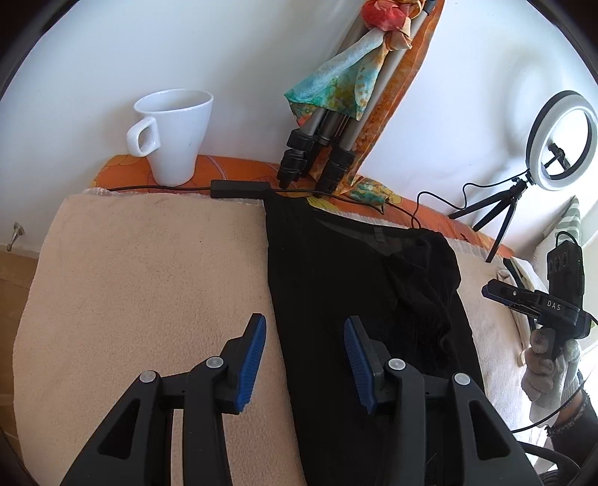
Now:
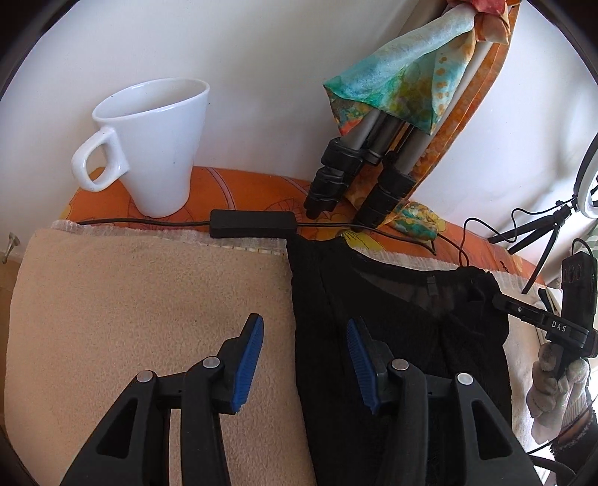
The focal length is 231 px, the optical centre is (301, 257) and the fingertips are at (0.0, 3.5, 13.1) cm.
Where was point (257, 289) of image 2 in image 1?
[242, 223]
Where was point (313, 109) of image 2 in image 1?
[282, 112]
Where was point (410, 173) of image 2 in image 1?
[353, 150]
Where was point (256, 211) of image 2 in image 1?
[243, 180]
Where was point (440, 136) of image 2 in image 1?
[375, 122]
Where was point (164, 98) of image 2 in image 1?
[180, 103]
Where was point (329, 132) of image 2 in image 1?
[291, 125]
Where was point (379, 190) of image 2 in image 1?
[330, 164]
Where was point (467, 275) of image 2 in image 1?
[417, 233]
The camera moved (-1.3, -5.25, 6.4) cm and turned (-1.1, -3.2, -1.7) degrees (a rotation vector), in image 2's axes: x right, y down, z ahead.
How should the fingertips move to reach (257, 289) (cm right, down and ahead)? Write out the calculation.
Same point in image 1: (242, 223)
Lens distortion: small
With the camera's turn undone = (242, 223) rotated by (1.1, 3.2, 1.7) degrees = (256, 217)
Disparity in y = 217 - 289 = -72 px
Pixels from centre = 217 - 257 = -40 px
Depth = (focal length * move down - pixels from centre * move ahead) / disparity = (231 * (-5.25) - (-40) * 6.4) / (-72) = (-1212.75 - (-256)) / (-72) = -956.75 / (-72) = 13.3 cm
Right of the camera = (x - centre x) * depth / focal length = (257 - 301) * 13.3 / 231 = -2.5 cm
Down from the camera = (y - centre y) * depth / focal length = (289 - 257) * 13.3 / 231 = 1.8 cm
Offset = (right, down, depth) - fingertips = (-2.5, 1.8, 13.3) - (0.0, 3.5, 13.1) = (-2.5, -1.7, 0.2) cm
Between the fingers? maybe
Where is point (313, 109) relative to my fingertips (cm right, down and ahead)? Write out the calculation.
Same point in image 1: (282, 112)
Lens distortion: too large to triangulate
Depth by eye ≈ 16.1 cm
Right of the camera ≈ 1.0 cm
Down from the camera ≈ -12.1 cm
Offset = (right, down, depth) - fingertips = (1.0, -12.1, 16.1) - (0.0, 3.5, 13.1) = (1.0, -15.6, 3.0) cm
Between the fingers? no
